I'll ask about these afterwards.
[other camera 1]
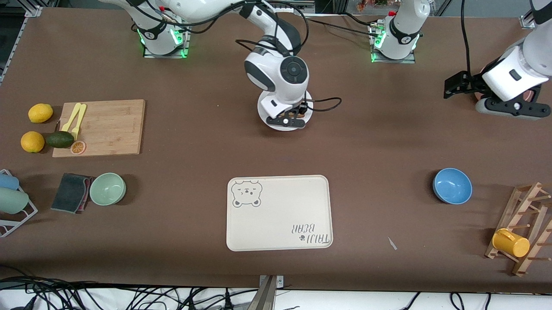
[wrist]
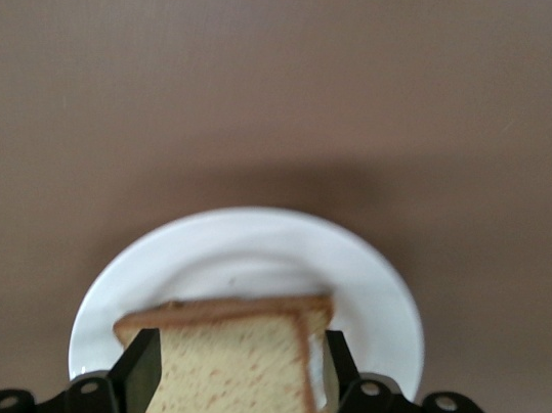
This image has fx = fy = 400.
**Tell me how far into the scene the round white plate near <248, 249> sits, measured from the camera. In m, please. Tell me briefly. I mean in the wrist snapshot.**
Approximately 0.250 metres.

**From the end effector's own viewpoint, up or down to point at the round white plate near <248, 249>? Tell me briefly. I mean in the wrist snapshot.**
That's a move up.

